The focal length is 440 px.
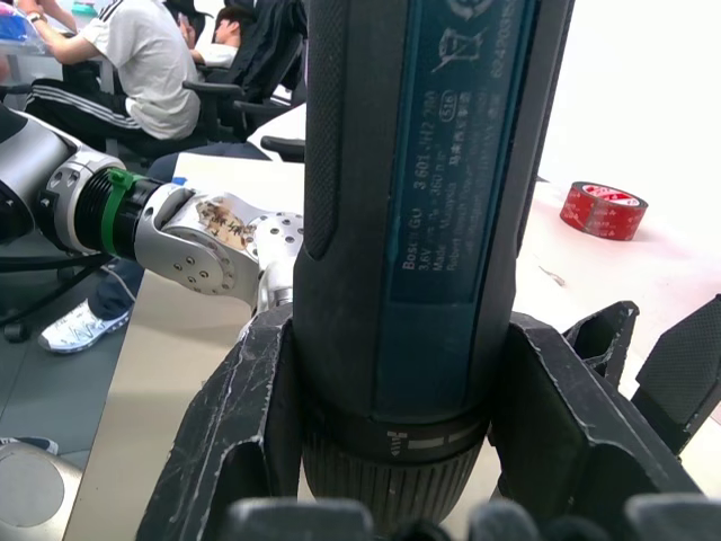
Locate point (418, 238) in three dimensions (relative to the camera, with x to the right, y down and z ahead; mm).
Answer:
(7, -4, 60)

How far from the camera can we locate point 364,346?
0.07m

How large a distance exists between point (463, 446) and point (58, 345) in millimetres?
1443

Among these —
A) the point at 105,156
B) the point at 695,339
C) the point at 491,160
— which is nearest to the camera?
the point at 491,160

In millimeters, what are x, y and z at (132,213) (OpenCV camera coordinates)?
(-140, -32, 265)

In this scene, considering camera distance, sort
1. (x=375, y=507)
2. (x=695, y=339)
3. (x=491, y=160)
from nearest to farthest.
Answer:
(x=491, y=160) → (x=375, y=507) → (x=695, y=339)

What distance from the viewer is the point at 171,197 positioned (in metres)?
0.28

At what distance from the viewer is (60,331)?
1.23 metres

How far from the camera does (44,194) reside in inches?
10.10

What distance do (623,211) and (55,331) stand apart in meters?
1.39

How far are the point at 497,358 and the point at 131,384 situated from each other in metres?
0.25

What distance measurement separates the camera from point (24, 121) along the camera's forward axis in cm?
26.7

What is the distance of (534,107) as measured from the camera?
59 millimetres

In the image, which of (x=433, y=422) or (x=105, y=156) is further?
(x=105, y=156)

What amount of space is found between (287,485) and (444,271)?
0.128 feet

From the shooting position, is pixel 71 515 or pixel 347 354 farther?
pixel 71 515

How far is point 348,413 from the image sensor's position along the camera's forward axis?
0.07m

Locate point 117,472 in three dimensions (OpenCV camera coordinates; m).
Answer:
(-0.117, 0.098, 0.208)

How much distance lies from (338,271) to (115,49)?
1983mm

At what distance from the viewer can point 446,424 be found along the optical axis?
0.07m

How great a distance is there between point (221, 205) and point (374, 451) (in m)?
0.24

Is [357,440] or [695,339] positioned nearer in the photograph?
[357,440]

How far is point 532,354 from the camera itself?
0.228 ft
